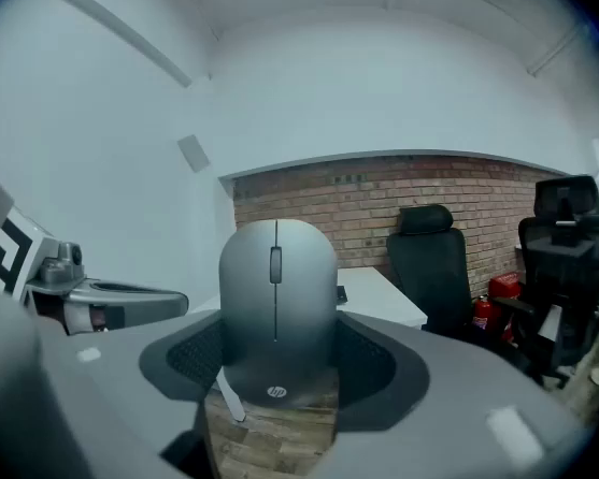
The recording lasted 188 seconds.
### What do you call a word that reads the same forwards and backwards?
It is called a palindrome.

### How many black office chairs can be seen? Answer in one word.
Two

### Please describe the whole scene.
A grey HP computer mouse is held between the jaws of a gripper in an office-like room. Behind it are a white table, black office chairs and a brick wall section below a plain white wall. Some red items, including what looks like a fire extinguisher, stand near the chairs on the right.

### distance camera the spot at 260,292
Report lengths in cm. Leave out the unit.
7.3

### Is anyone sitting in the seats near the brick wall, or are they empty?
The seats near the brick wall are empty.

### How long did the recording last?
188 seconds

